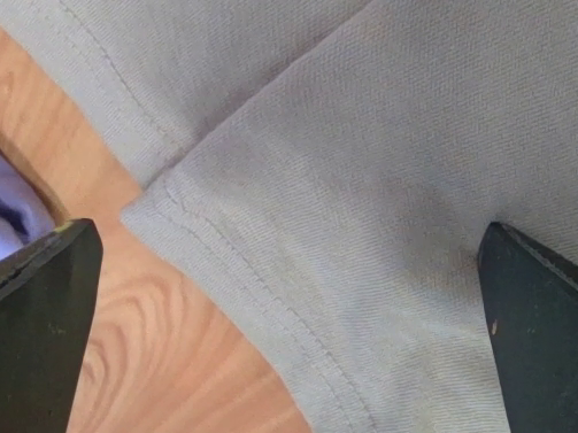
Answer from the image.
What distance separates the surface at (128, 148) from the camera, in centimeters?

Somewhere near 19.7cm.

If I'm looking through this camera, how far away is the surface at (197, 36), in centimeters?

Depth: 16.7cm.

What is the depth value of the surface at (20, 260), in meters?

Around 0.119m.

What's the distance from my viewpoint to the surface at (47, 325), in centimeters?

The depth is 11.9cm.

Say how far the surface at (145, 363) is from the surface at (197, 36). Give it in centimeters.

Estimated: 12.6cm.

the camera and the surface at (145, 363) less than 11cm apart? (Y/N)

N

